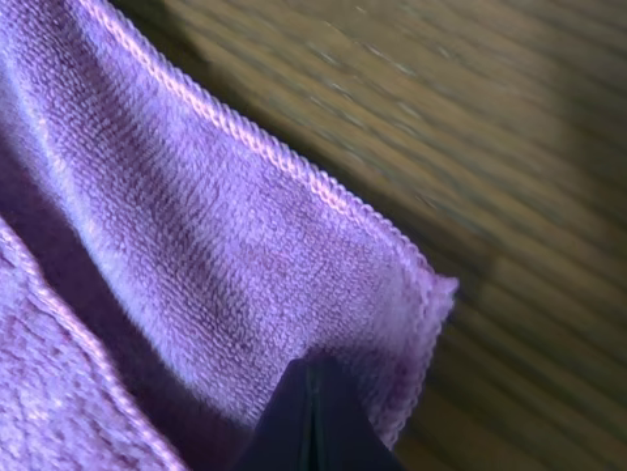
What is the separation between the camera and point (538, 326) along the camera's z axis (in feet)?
0.315

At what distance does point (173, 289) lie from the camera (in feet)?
0.331

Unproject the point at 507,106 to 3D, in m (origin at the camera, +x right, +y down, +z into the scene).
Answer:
(0.046, -0.031, 0.101)

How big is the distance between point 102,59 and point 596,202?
0.127 meters

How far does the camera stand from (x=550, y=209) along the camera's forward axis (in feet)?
0.322

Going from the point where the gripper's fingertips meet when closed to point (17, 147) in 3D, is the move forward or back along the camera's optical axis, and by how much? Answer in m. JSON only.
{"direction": "forward", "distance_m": 0.018}

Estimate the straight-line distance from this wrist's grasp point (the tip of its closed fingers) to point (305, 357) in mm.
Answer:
7

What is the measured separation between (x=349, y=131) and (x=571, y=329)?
68mm

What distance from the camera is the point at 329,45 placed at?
10.8cm

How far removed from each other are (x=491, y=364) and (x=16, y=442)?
0.119m

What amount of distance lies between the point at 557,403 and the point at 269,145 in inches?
3.45

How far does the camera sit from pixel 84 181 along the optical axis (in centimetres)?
10.5

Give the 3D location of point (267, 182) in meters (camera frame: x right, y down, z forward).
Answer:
(-0.011, -0.013, 0.103)

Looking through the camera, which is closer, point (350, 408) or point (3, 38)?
point (350, 408)

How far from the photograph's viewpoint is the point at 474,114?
0.102m

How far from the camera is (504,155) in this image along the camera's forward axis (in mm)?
100

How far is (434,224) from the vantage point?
10.1cm

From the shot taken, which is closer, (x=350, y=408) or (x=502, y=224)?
(x=350, y=408)

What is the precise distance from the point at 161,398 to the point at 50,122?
75mm

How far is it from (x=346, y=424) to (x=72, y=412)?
7.7cm

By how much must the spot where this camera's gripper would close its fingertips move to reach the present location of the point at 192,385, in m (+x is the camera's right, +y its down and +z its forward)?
(-0.027, 0.001, 0.006)

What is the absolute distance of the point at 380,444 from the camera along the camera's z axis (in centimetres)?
5.9

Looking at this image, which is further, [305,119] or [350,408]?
[305,119]

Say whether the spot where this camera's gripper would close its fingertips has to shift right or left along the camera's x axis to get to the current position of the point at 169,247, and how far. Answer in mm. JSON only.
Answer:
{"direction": "left", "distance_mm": 33}

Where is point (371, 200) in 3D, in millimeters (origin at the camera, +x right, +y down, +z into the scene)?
(14, -8, 103)
